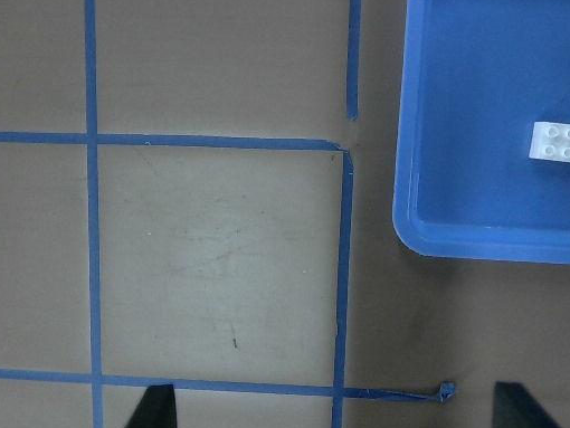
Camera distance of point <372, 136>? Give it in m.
0.471 m
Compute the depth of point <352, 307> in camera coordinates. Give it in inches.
19.6 in
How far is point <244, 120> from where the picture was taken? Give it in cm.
47.9 cm
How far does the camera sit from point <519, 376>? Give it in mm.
494 mm
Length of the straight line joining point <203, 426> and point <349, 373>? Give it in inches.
6.2 in
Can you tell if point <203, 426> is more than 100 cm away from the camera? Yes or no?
no
